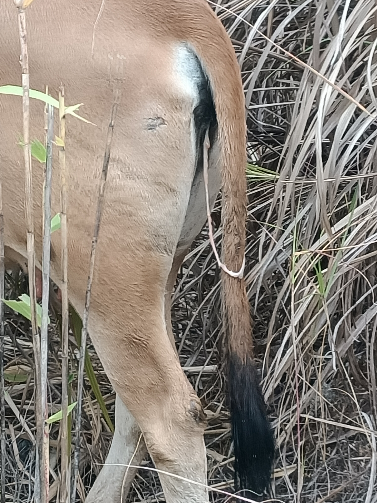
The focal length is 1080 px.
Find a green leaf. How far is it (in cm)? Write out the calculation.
Position in the image: (88, 365)
Endpoints: (69, 305), (112, 432)
Apparent span = √((112 − 69)² + (432 − 305)²) = 134 px
Real span ≈ 27.0 cm
Distance = focal length × real span ÷ apparent span = 1080 × 27.0 ÷ 134 = 217.6 cm
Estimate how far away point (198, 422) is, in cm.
190.3
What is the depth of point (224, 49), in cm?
187.6
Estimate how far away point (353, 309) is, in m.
2.325
